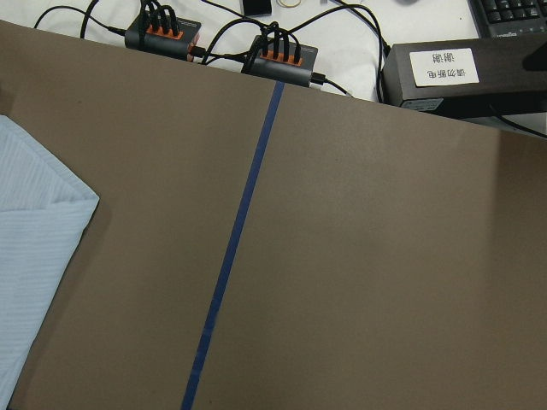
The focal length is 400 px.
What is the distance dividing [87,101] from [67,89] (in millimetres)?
30

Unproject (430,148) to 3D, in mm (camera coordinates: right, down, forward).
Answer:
(171, -61, 435)

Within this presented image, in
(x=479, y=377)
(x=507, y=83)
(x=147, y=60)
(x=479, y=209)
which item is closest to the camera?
(x=479, y=377)

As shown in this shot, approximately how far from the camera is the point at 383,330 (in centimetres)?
38.8

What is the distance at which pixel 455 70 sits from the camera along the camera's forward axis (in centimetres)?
49.7

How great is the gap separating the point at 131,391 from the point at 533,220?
441 mm

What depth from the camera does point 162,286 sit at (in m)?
0.398

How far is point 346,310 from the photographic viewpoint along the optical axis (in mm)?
393

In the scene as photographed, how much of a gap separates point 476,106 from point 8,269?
581 millimetres

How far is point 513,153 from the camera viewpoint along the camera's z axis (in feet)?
1.423

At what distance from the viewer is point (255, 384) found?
37.6 cm

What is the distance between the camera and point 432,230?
413 millimetres

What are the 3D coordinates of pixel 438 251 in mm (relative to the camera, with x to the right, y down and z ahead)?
(169, 49, 408)

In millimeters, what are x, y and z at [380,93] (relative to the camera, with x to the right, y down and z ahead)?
(151, -157, 563)

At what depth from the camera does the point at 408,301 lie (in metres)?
0.395

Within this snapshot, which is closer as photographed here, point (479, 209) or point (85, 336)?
point (85, 336)

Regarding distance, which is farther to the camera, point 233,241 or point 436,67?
point 436,67

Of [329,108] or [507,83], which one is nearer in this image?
[329,108]

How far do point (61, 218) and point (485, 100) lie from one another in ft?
1.708

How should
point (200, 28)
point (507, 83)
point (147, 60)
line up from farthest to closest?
point (200, 28)
point (507, 83)
point (147, 60)

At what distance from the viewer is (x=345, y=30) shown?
59.2cm

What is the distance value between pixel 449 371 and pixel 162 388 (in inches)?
10.79

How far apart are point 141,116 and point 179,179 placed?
88mm
